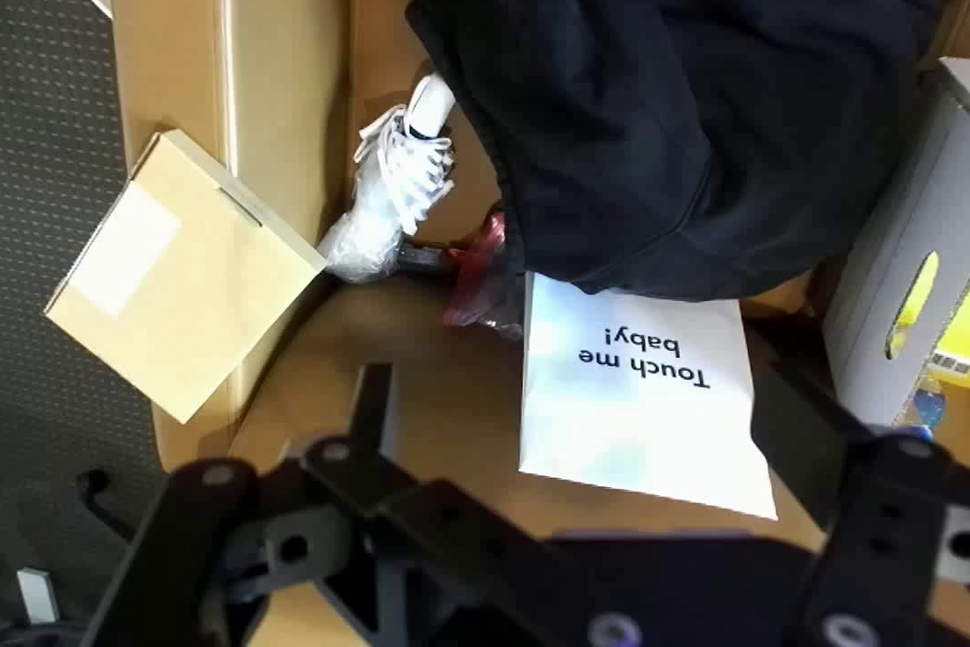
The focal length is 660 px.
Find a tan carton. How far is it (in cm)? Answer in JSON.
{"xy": [184, 276], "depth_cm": 56.3}
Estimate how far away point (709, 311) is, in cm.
70.0
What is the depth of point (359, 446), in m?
0.119
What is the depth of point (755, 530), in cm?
57.4
